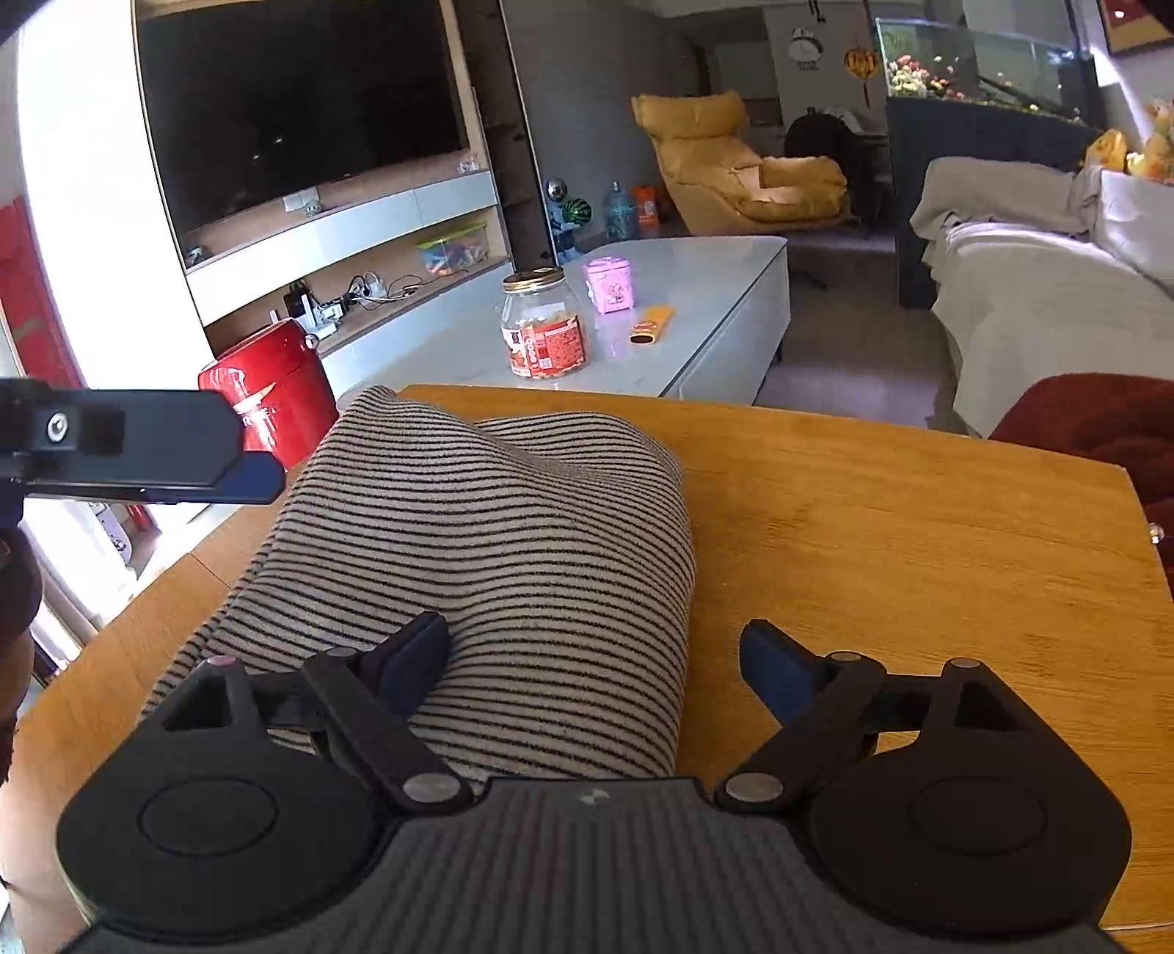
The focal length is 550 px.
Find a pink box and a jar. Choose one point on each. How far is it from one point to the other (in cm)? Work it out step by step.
Pink box: at (609, 276), depth ≈ 90.2 cm
Jar: at (544, 310), depth ≈ 69.2 cm
Gap in the image plane ≈ 16.8 cm
Depth gap = 90.2 - 69.2 = 21.0 cm
Distance = √(gap in the image plane² + depth gap²) = √(16.8² + 21.0²) = 26.9 cm
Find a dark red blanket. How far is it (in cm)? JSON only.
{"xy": [1054, 422], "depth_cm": 38.4}
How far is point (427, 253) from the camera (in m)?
2.428
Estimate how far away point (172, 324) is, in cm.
129.4
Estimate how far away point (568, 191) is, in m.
3.093
